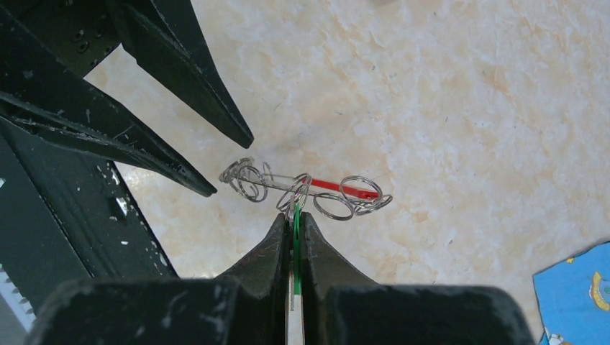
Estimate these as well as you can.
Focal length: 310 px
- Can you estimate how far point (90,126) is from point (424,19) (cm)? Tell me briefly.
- Roughly 39 cm in a straight line.
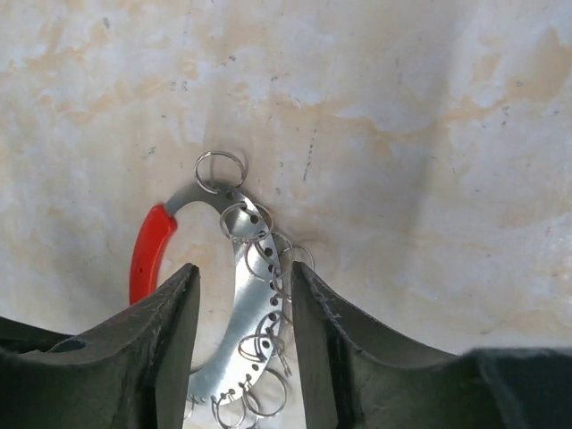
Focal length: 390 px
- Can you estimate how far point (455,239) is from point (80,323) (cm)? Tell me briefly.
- Roughly 24 cm in a straight line.
